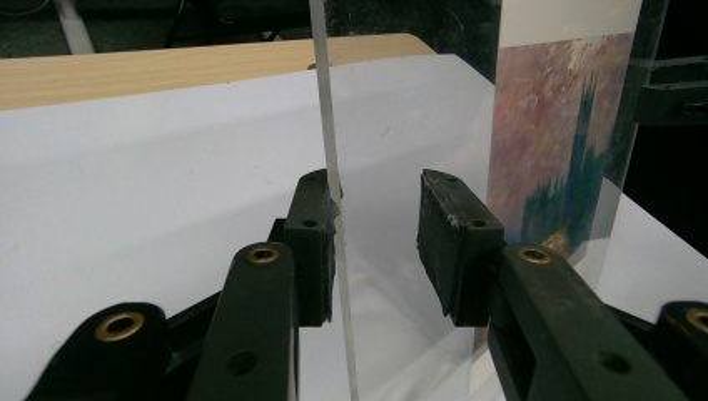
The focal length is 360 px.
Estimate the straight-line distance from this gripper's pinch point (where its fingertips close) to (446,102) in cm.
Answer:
4.3

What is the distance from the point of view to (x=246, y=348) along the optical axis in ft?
0.17

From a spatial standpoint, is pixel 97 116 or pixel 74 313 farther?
pixel 97 116

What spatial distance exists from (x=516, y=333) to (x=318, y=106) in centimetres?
36.9

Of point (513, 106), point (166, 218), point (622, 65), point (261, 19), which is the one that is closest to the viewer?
point (513, 106)

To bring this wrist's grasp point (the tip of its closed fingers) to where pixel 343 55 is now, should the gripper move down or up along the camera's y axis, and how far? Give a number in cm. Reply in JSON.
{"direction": "up", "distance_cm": 4.1}

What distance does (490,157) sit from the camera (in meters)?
0.14

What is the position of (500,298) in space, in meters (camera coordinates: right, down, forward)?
(0.031, 0.020, 0.076)

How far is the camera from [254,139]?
0.35m

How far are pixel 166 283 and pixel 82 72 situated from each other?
0.27 meters

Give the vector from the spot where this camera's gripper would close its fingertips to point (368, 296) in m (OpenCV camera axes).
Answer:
(-0.005, 0.024, 0.004)

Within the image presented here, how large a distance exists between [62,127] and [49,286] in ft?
0.47

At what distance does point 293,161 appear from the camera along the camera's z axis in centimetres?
34.5

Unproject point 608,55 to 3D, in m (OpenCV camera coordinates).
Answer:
(0.127, -0.072, 0.179)

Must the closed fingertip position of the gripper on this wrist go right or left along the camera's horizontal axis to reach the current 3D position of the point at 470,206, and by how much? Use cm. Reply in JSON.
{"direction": "right", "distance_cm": 1.9}

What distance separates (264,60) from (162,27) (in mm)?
1316

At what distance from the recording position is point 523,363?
0.07m

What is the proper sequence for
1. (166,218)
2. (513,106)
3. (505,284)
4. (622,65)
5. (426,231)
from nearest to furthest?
(505,284) → (426,231) → (513,106) → (622,65) → (166,218)

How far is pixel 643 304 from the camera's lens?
0.36 meters

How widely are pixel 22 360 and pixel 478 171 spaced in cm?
25.5

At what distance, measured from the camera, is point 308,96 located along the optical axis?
0.41 meters

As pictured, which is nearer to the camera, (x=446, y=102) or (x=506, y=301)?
(x=506, y=301)

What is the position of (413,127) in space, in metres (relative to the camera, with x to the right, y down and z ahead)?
(0.017, -0.021, 0.106)

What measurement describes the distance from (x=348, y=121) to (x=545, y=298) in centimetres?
5.8

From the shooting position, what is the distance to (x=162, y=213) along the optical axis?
273mm

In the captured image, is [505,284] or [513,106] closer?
[505,284]

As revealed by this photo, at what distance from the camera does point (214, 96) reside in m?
0.37
